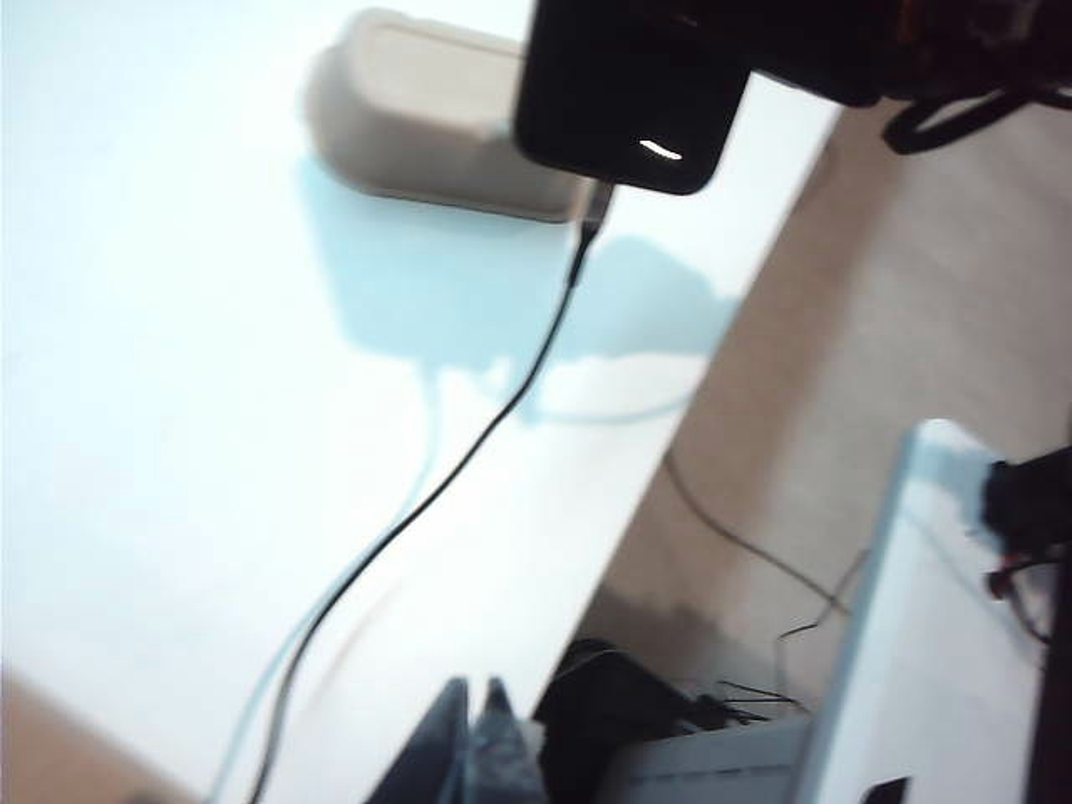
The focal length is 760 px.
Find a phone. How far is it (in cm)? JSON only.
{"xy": [627, 99], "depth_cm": 27.0}
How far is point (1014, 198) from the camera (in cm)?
237.6
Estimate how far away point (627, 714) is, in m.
1.034
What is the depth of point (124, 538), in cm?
34.1
